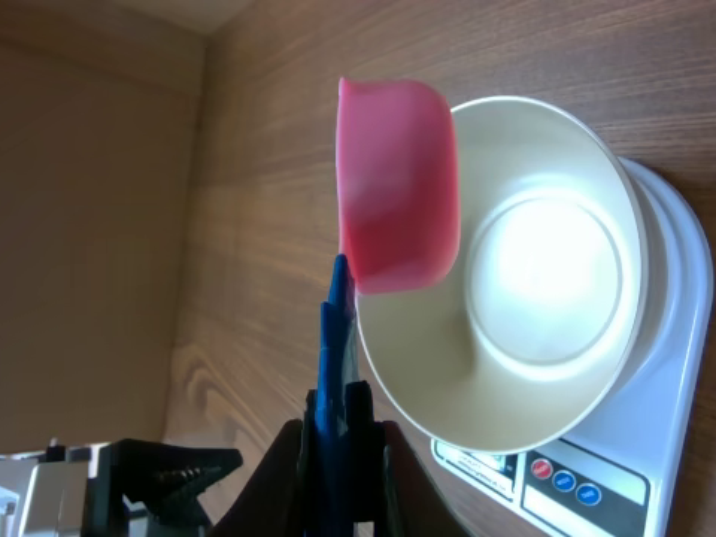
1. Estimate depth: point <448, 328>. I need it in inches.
I'd say 12.1 inches.
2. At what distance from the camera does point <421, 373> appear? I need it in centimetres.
Estimated at 28.4 centimetres.
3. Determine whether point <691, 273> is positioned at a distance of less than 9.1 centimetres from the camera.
No
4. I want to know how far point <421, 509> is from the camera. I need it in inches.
About 2.4 inches.
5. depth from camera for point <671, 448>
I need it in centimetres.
Close to 23.0 centimetres.
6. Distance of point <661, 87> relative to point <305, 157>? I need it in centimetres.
Close to 37.9 centimetres.
